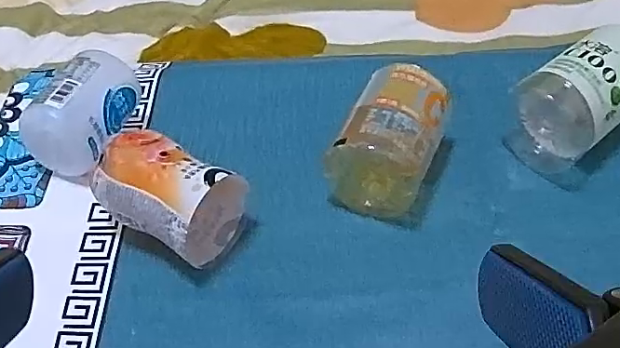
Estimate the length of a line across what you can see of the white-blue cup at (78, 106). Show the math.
True span ≈ 9.1 cm
Opposite edges: (47, 168), (107, 53)
Apparent span = √((107 - 47)² + (168 - 53)²) = 130 px
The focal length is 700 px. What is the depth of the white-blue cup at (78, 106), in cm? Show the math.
Distance from the camera = focal length · true span / apparent span = 700 · 9.1 / 130 = 49.0 cm
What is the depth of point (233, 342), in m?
0.364
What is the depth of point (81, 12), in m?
1.008
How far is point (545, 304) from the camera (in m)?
0.111
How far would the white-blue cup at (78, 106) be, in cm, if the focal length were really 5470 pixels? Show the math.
Distance from the camera = focal length · true span / apparent span = 5470 · 9.1 / 130 = 382.9 cm
